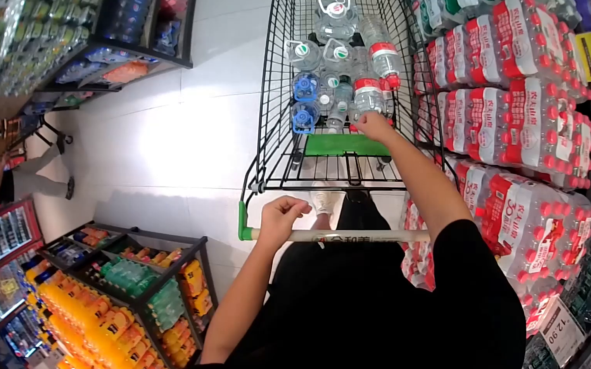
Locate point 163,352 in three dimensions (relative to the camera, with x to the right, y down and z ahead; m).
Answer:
(-0.838, 1.044, 1.046)

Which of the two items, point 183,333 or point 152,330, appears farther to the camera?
point 183,333

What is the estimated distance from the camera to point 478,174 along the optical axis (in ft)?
1.943

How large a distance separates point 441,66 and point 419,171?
78.6 centimetres

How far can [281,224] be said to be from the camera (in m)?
0.455

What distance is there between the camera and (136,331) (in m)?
0.807

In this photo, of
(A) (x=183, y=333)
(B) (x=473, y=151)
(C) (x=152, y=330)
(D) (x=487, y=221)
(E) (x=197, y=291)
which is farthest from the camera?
(E) (x=197, y=291)

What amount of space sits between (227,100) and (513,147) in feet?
4.973

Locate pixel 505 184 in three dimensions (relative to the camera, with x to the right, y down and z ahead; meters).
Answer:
(0.568, -0.010, 0.457)

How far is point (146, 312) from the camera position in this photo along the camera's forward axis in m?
0.989

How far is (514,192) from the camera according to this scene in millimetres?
408

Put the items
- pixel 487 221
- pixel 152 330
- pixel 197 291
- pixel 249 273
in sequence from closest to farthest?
pixel 249 273, pixel 487 221, pixel 152 330, pixel 197 291

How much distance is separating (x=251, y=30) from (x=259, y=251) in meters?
1.318

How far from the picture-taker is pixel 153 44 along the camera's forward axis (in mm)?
981

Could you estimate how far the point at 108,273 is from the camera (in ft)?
3.510

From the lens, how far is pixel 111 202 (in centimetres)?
174.3

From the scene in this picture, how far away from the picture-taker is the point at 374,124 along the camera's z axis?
52.5cm

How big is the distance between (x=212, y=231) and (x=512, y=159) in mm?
1774

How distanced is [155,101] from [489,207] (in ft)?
6.670

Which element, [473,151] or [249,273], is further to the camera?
[473,151]

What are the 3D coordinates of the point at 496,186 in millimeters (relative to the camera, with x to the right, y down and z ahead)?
(571, -4, 497)

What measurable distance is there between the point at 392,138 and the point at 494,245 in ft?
1.424

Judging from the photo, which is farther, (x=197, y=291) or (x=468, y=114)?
(x=197, y=291)
